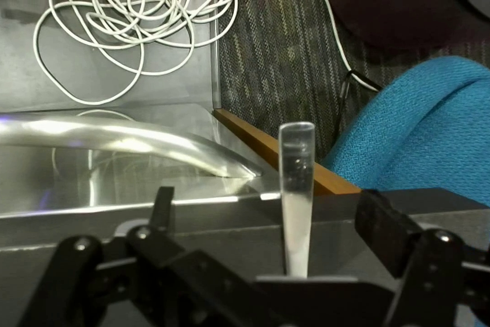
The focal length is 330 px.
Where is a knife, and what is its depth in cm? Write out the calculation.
Pixel: (297, 213)
Edges: (281, 199), (312, 199)
Apparent span = 312 − 281 = 31 px
True span ≈ 1.6 cm
Depth = focal length × true span / apparent span = 330 × 1.6 / 31 = 17.0 cm
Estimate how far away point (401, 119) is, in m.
0.527
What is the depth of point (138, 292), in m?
0.114
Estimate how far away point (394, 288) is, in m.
0.191
